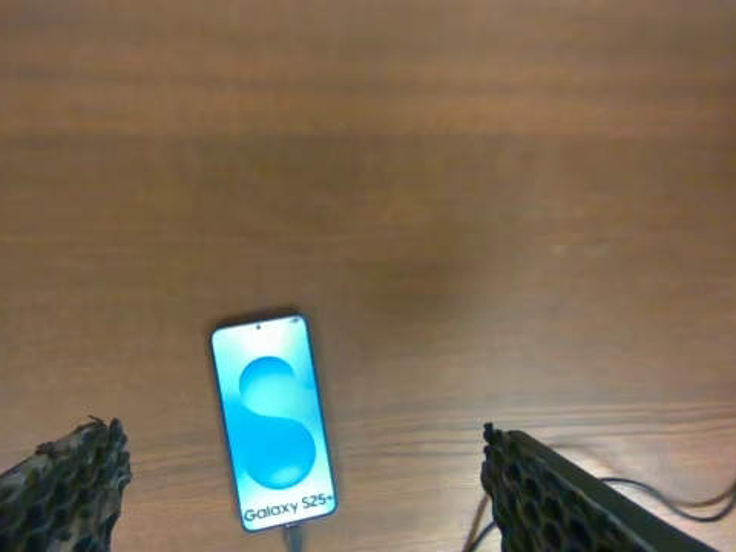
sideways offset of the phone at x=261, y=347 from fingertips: left by 4.1 centimetres
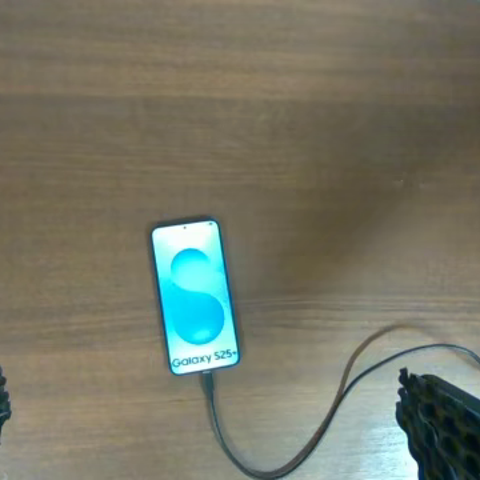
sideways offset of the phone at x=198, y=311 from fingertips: left by 1.4 centimetres
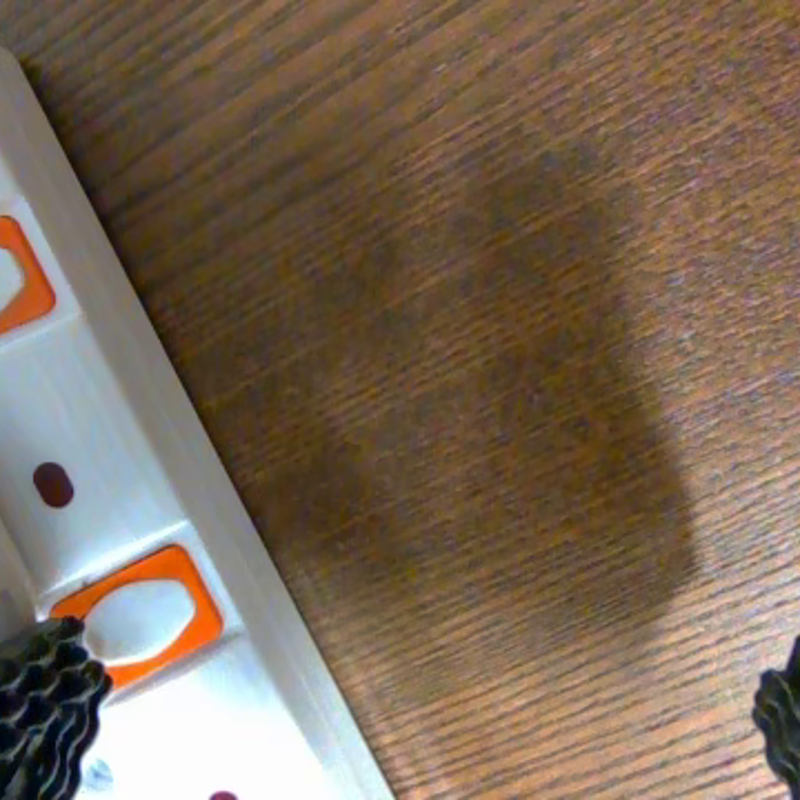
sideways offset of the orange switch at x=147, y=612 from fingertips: left by 4.3 centimetres
